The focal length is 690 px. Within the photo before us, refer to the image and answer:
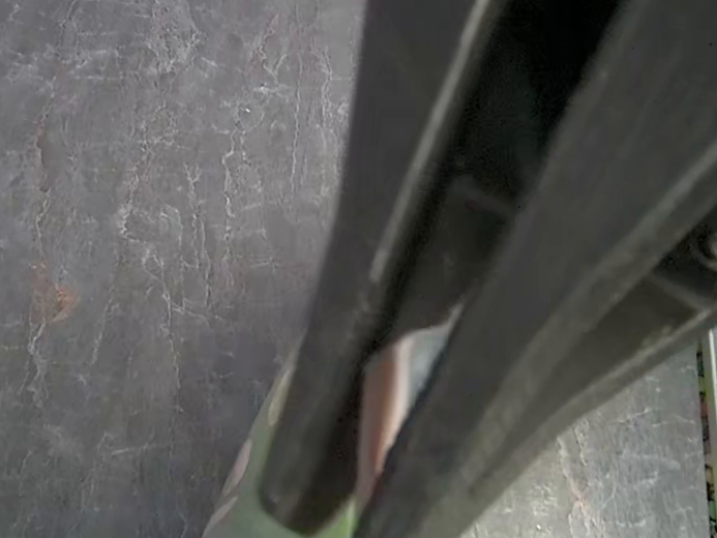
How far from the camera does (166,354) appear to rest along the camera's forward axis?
390mm

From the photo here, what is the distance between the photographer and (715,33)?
0.218 feet

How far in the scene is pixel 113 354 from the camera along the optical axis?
15.08 inches

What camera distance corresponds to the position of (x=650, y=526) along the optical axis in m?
0.41

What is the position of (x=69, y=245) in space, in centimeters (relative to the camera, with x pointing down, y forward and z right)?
(-1.2, 40.7, -16.8)

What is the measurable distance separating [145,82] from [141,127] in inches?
1.43

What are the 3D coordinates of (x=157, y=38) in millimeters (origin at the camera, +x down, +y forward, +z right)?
(-148, 492, -139)

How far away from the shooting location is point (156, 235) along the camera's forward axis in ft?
1.39

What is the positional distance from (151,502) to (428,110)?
1.056 feet

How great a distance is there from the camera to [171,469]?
362 millimetres

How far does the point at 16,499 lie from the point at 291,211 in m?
0.22

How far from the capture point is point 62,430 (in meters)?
0.36

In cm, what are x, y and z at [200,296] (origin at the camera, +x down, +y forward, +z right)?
(1.6, 41.1, -9.3)

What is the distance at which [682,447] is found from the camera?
0.44 metres

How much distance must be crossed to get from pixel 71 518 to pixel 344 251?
0.31 meters

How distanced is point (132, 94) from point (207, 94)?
48mm

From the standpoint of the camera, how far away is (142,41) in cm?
48.8
